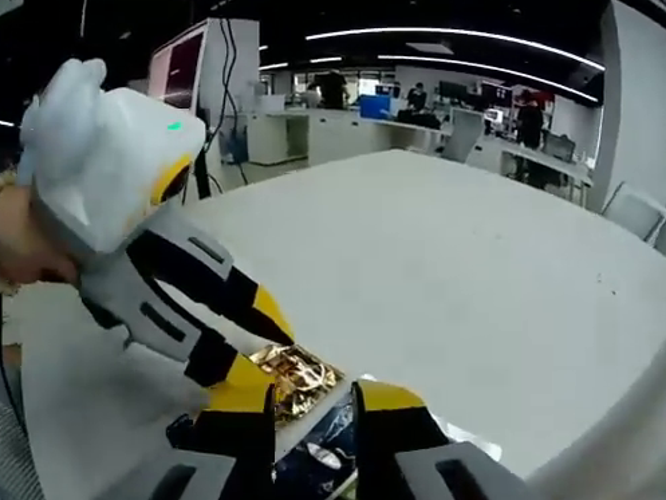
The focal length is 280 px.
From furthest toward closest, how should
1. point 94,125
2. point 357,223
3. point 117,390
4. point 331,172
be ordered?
point 331,172, point 357,223, point 117,390, point 94,125

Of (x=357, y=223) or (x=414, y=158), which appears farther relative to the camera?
(x=414, y=158)

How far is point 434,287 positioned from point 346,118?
2.548m

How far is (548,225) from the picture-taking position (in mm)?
477

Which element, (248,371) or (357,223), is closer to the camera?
(248,371)

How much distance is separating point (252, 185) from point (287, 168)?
3.043 meters

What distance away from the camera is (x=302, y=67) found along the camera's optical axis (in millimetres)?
4786

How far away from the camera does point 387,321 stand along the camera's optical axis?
9.72 inches

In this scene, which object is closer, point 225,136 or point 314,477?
point 314,477

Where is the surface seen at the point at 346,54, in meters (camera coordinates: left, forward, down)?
(-0.330, 4.648, -3.873)

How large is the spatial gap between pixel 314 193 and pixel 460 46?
5555mm

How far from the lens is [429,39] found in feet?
13.042

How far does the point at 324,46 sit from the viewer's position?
4.505 m

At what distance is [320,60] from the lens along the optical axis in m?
4.724

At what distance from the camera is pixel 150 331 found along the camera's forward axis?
11.1 cm

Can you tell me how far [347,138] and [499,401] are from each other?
261.3cm

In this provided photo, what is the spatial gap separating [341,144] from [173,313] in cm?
267.0

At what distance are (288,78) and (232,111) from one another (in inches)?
86.02

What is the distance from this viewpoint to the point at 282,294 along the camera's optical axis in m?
0.275

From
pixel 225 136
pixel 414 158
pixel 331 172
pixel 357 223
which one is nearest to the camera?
pixel 357 223

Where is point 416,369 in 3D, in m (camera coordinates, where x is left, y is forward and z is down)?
(-0.065, 0.199, 0.091)

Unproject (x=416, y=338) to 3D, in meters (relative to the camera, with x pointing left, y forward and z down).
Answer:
(-0.072, 0.228, 0.075)

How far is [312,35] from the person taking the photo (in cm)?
416.9
